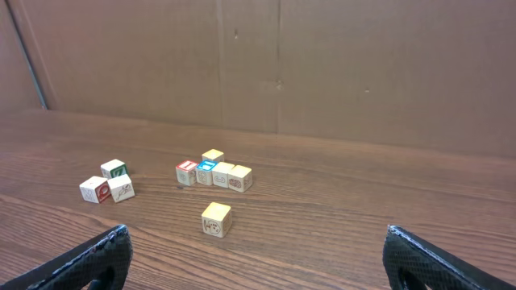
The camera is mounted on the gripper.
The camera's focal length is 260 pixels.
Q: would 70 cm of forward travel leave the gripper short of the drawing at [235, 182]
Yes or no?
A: No.
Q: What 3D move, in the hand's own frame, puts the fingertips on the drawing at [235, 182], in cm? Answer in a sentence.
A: Move the gripper 3.5 cm left, 16.5 cm down and 29.3 cm forward.
